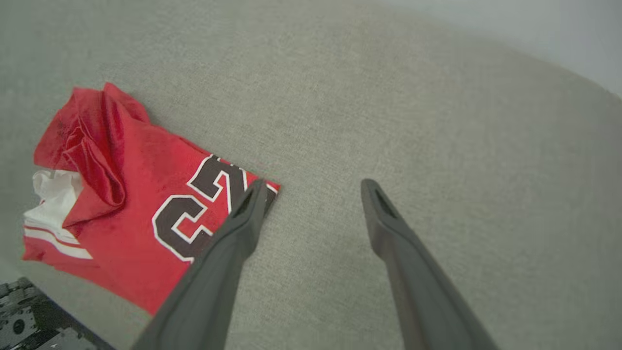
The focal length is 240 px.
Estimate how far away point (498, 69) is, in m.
0.285
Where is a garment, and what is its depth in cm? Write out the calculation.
Pixel: (139, 193)
Edge pixels: (75, 274), (166, 131)
Apparent size = √((166 - 75)² + (274 - 131)²) = 169 px
Real size ≈ 16.0 cm
Distance from the camera = focal length · real size / apparent size = 240 · 16.0 / 169 = 22.7 cm
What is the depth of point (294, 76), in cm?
26.9
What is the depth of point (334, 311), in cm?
20.5
